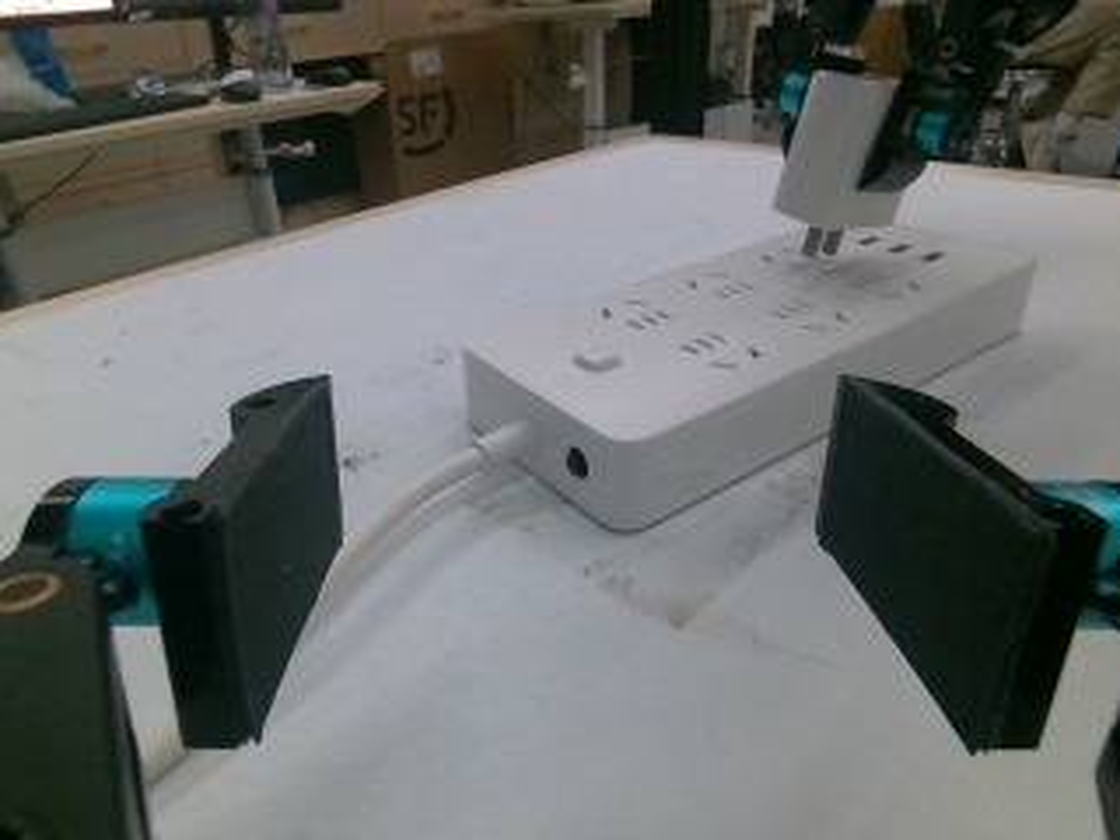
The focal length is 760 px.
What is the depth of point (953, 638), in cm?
7.9
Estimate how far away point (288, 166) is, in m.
2.693
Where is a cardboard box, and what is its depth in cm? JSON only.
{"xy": [435, 131], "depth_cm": 272.2}
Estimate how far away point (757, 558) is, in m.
0.193
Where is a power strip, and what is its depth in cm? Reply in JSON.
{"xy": [670, 376], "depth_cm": 21.9}
